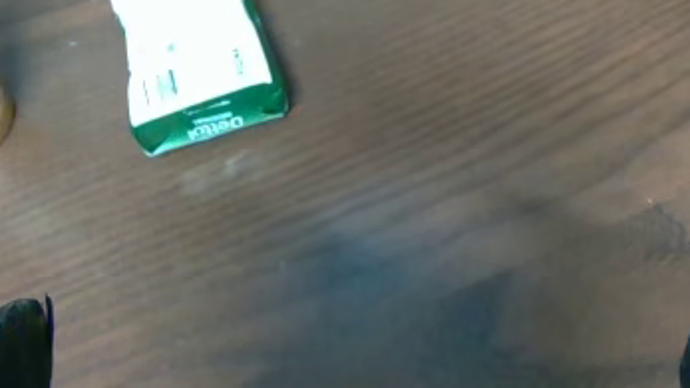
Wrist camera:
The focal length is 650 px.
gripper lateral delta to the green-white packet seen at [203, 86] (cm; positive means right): -5.9
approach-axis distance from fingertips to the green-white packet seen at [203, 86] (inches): 5.7
